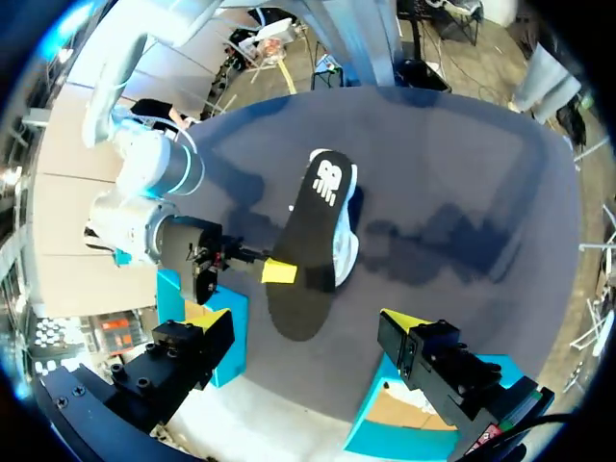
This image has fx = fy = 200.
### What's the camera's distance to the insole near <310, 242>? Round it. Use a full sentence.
Measured from the camera, the insole near <310, 242> is 9 inches away.

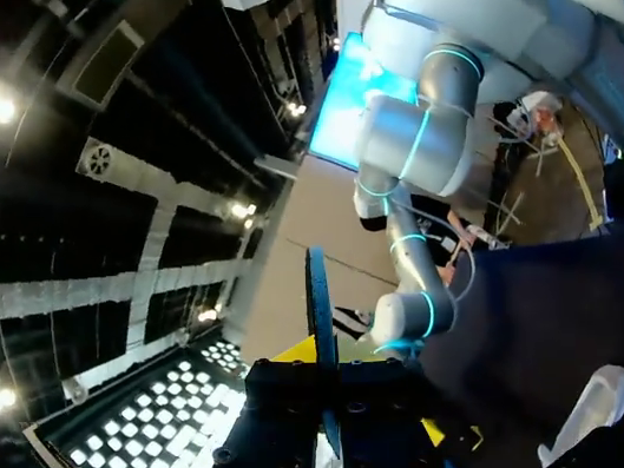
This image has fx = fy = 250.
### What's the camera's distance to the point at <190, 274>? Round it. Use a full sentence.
Measured from the camera, the point at <190, 274> is 248 inches away.

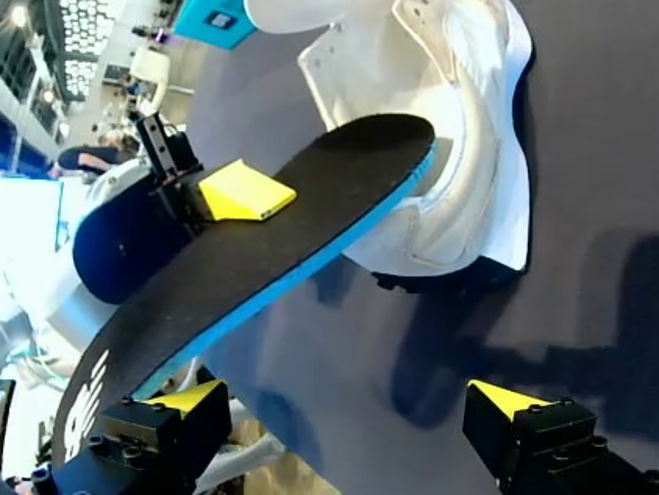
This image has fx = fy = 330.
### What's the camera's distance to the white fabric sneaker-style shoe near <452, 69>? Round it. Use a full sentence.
Measured from the camera, the white fabric sneaker-style shoe near <452, 69> is 5 inches away.

